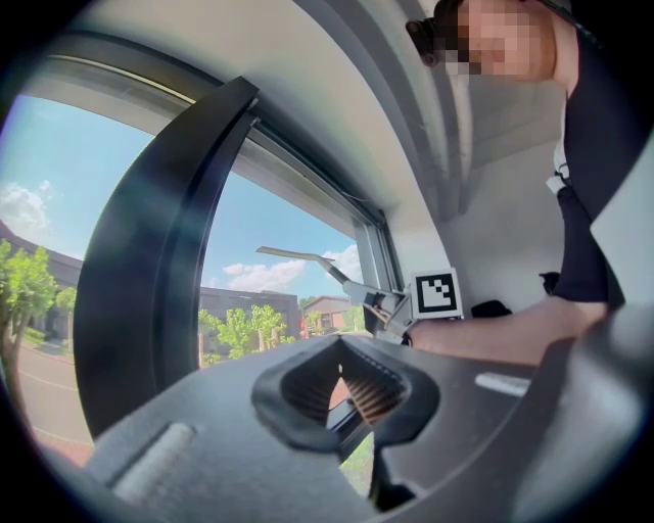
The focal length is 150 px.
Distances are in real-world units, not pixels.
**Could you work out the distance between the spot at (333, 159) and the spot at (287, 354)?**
Around 0.659 m

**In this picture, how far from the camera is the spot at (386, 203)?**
Around 0.837 m

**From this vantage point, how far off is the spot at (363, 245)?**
Around 0.877 m

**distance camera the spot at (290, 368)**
Around 0.062 m

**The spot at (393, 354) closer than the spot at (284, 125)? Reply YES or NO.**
YES

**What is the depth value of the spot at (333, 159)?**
Around 0.547 m

